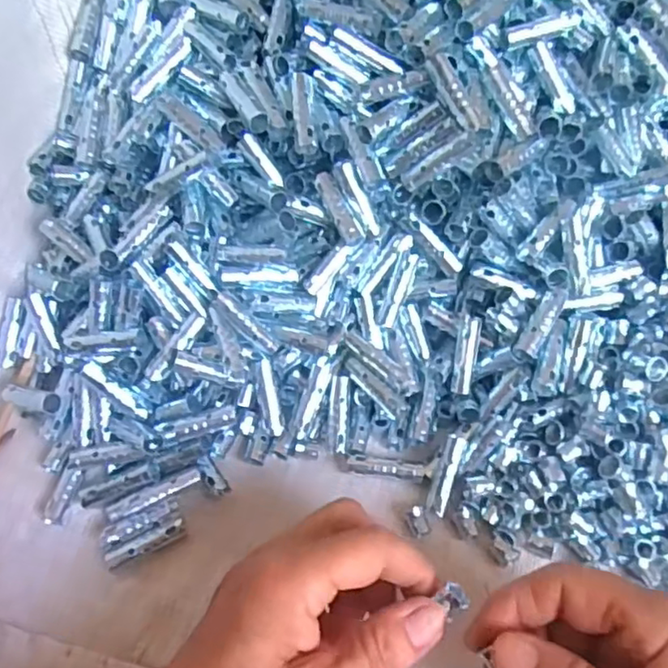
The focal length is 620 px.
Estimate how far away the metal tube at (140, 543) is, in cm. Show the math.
Edges: (106, 565), (184, 524)
Physical size ≈ 4.2 cm
Apparent size = √((184 − 106)² + (565 − 524)²) = 88 px
Distance = focal length × physical size / apparent size = 620 × 4.2 / 88 = 29.6 cm
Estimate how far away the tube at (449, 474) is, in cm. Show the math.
Edges: (460, 430), (433, 514)
Physical size ≈ 4.3 cm
Apparent size = √((460 − 433)² + (514 − 430)²) = 88 px
Distance = focal length × physical size / apparent size = 620 × 4.3 / 88 = 30.3 cm
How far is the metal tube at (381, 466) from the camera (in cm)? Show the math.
Edges: (338, 461), (426, 472)
Physical size ≈ 4.4 cm
Apparent size = √((426 − 338)² + (472 − 461)²) = 89 px
Distance = focal length × physical size / apparent size = 620 × 4.4 / 89 = 30.7 cm
